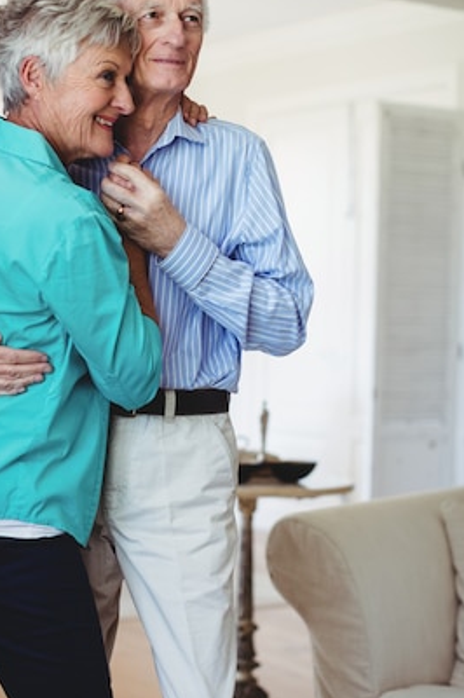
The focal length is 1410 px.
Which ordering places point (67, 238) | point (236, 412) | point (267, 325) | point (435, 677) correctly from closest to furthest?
point (67, 238) → point (267, 325) → point (435, 677) → point (236, 412)

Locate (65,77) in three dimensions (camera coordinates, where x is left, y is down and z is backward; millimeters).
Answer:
(225, -367, -1884)

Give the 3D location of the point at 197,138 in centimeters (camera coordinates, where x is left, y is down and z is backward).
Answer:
(5, -32, -215)

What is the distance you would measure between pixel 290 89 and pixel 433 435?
8.03 feet

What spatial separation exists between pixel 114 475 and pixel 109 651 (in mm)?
303

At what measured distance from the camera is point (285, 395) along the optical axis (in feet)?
24.6

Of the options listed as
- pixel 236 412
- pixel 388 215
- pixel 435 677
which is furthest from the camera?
pixel 236 412

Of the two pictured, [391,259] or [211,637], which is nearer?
[211,637]

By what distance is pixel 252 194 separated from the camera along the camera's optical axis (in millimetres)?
2133

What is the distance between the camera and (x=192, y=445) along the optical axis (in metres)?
2.07

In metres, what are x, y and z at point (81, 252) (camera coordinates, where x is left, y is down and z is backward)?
(0.19, -0.12, -1.75)

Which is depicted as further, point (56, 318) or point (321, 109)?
point (321, 109)

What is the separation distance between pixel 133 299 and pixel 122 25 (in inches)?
15.7

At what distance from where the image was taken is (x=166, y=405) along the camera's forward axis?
2.06 metres

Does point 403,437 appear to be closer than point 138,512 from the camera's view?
No

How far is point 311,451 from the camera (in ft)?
23.7

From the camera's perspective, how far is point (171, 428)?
2066 mm

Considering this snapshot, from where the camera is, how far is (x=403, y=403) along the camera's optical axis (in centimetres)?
657

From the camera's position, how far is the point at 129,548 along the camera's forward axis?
2.06 m

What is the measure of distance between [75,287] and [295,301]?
44cm

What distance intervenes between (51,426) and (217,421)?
35 centimetres

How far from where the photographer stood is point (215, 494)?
207 cm

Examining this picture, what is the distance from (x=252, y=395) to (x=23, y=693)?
612 cm
